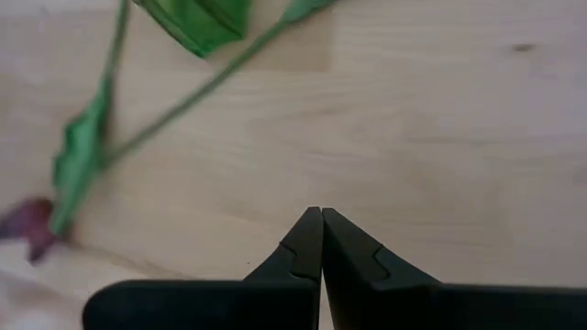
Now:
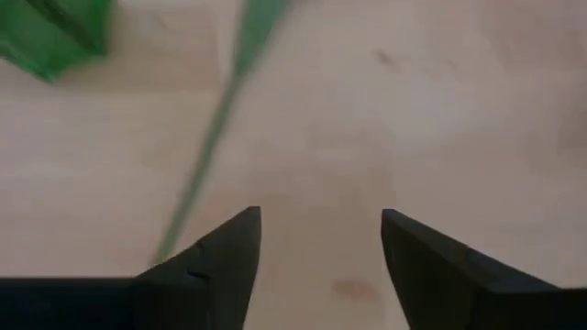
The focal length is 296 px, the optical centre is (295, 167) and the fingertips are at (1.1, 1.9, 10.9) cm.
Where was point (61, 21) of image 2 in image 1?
[215, 13]
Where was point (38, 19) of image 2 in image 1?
[200, 12]
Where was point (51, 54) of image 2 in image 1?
[206, 38]
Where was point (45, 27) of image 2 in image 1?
[204, 17]
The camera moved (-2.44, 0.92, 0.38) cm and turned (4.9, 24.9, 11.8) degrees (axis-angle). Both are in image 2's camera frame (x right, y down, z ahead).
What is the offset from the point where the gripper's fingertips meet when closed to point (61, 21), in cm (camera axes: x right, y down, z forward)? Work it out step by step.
Match in image 1: (215, 13)
Lens distortion: small
With the camera's turn undone = (215, 13) rotated by (-4.9, -24.9, -11.8) degrees = (16, 45)
Shift in x = 16 - 61 = -45 px
Pixels from centre = 16 - 295 = -279 px
Depth = (focal length × move right - pixels from centre × move ahead) / shift = (296 × (-2.44) - (-279) × 0.38) / (-45) = (-722.24 - (-106.02)) / (-45) = -616.22 / (-45) = 13.7 cm
Right of the camera = (x - centre x) × depth / focal length = (61 - 295) × 13.7 / 296 = -10.8 cm
Down from the camera = (y - centre y) × depth / focal length = (21 - 167) × 13.7 / 296 = -6.8 cm
Offset = (right, down, depth) - fingertips = (-10.8, -6.8, 13.7) - (1.1, 1.9, 10.9) = (-11.9, -8.7, 2.8) cm
Between the fingers? no
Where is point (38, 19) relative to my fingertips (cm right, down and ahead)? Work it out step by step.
Match in image 1: (200, 12)
Lens distortion: small
With the camera's turn undone = (200, 12) rotated by (-4.9, -24.9, -11.8) degrees = (-8, 44)
Shift in x = -8 - 38 = -46 px
Pixels from centre = -8 - 295 = -303 px
Depth = (focal length × move right - pixels from centre × move ahead) / shift = (296 × (-2.44) - (-303) × 0.38) / (-46) = (-722.24 - (-115.14)) / (-46) = -607.1 / (-46) = 13.2 cm
Right of the camera = (x - centre x) × depth / focal length = (38 - 295) × 13.2 / 296 = -11.5 cm
Down from the camera = (y - centre y) × depth / focal length = (19 - 167) × 13.2 / 296 = -6.6 cm
Offset = (right, down, depth) - fingertips = (-11.5, -6.6, 13.2) - (1.1, 1.9, 10.9) = (-12.6, -8.5, 2.3) cm
Between the fingers? no
